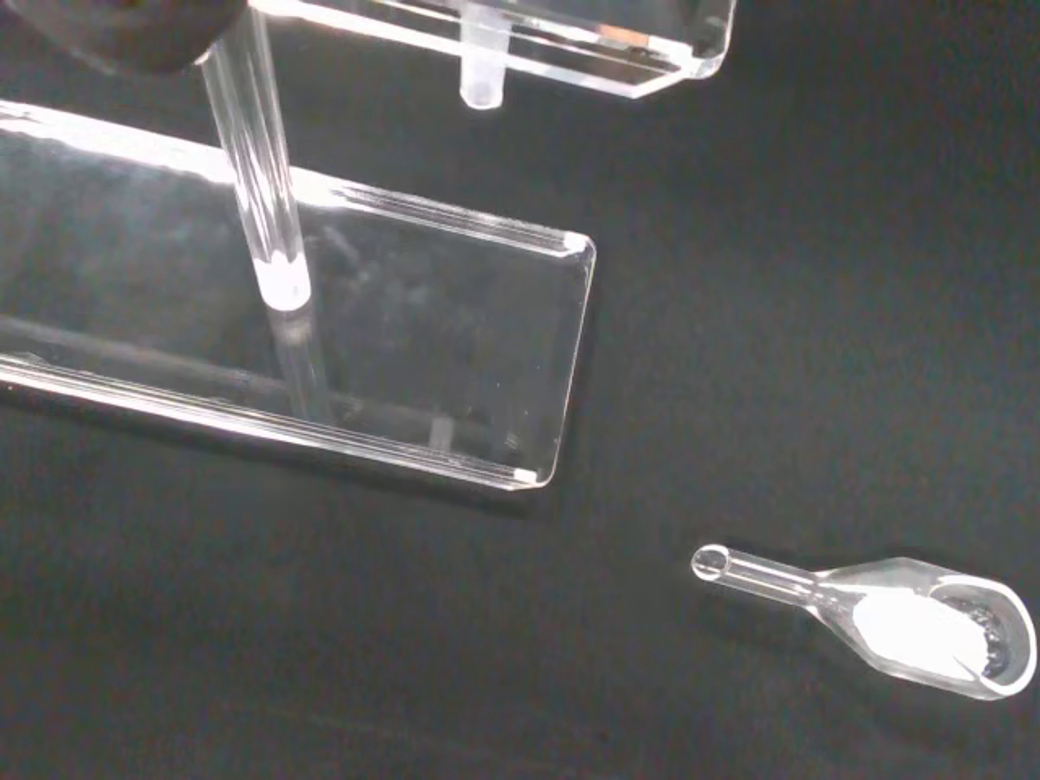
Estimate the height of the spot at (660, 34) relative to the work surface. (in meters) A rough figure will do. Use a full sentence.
The spot at (660, 34) is 0.18 meters above the work surface.
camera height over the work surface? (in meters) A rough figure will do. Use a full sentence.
The lens's height over the work surface is 0.30 meters.
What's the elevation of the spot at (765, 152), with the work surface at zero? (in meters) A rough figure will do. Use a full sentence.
Measured up from the work surface, the spot at (765, 152) is at 0.00 meters.
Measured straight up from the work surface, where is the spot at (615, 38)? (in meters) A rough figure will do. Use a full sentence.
Measured up from the work surface, the spot at (615, 38) is at 0.18 meters.
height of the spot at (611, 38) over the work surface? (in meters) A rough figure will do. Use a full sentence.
Relative to the work surface, the height of the spot at (611, 38) is 0.18 meters.
